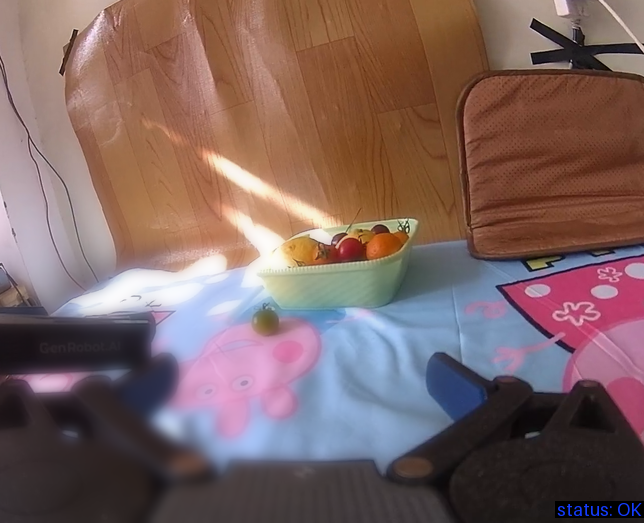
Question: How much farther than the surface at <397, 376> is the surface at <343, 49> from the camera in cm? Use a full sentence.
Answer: The depth of the surface at <343, 49> exceeds that of the surface at <397, 376> by 21.6 cm.

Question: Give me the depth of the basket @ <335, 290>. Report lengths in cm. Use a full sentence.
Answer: From the lens, the basket @ <335, 290> is about 37.6 cm away.

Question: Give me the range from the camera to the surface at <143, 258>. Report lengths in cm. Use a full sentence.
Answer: The estimated depth of the surface at <143, 258> from the camera is 73.2 cm.

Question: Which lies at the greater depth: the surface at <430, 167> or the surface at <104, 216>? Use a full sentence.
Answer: Of the surface at <430, 167> and the surface at <104, 216>, the one farther from the camera is the surface at <104, 216>.

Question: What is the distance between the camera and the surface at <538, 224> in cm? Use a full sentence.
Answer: Relative to the camera, the surface at <538, 224> sits at a depth of 47.8 cm.

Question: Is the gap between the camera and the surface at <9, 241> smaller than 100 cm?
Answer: yep

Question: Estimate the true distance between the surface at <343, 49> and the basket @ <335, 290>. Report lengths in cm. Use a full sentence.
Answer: From the surface at <343, 49> to the basket @ <335, 290> it is 34.7 cm.

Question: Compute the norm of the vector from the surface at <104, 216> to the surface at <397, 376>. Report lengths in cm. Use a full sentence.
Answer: The distance of the surface at <104, 216> from the surface at <397, 376> is about 72.3 cm.

